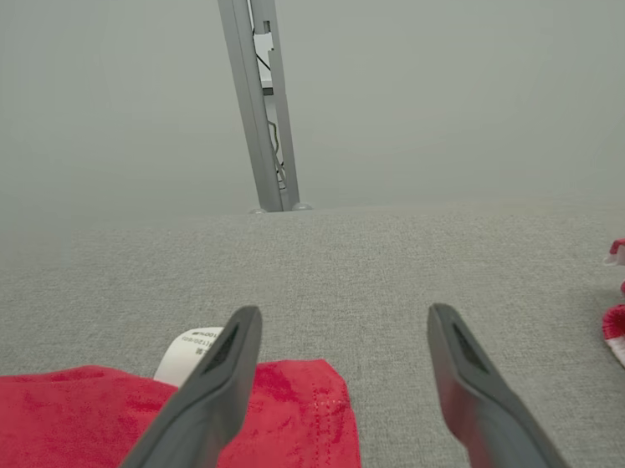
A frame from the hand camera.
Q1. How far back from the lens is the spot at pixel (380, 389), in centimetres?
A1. About 18.4 centimetres.

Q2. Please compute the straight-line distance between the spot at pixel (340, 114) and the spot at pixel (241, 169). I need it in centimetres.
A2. About 17.6 centimetres.

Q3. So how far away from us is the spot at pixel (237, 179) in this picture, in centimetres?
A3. About 68.6 centimetres.

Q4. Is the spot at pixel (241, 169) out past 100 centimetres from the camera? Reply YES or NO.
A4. NO.

